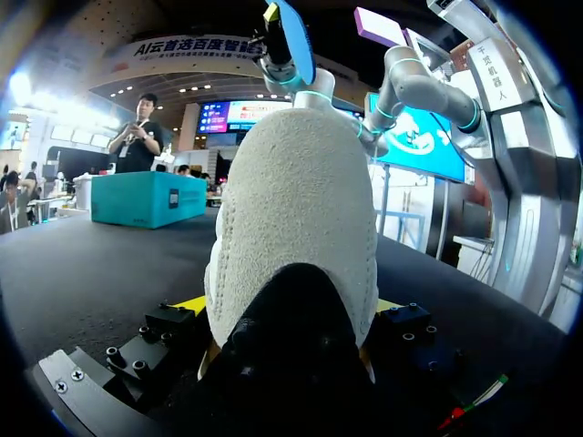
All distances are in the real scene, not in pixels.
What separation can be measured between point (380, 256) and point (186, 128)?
7800 millimetres

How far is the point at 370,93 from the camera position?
1311 millimetres

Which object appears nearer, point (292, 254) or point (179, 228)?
point (292, 254)

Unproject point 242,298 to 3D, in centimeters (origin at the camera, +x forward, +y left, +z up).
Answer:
(6.3, 1.7, -2.7)

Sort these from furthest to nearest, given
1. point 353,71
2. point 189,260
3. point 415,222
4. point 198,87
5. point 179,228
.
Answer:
1. point 198,87
2. point 353,71
3. point 415,222
4. point 179,228
5. point 189,260

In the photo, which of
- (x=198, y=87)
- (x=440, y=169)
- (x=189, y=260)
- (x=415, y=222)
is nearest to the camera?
(x=189, y=260)

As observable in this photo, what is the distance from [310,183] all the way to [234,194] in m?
0.031

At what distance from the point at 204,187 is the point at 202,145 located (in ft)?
22.138

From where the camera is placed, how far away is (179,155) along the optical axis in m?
5.917

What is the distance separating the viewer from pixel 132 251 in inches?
8.94

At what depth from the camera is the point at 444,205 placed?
1.435m

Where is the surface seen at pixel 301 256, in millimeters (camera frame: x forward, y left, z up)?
(67, -4, -12)

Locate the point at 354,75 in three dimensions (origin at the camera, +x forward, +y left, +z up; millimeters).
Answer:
(4635, -2102, 4798)

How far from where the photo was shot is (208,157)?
20.004ft

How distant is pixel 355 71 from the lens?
15.096 ft

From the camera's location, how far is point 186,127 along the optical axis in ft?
19.332

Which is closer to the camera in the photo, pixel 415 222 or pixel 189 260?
pixel 189 260

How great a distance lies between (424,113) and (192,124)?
24.267 feet

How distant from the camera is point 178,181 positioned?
49.0 centimetres

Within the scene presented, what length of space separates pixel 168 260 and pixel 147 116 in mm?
1875

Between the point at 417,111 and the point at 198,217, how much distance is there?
1.911 metres

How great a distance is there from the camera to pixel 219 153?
6.426 meters
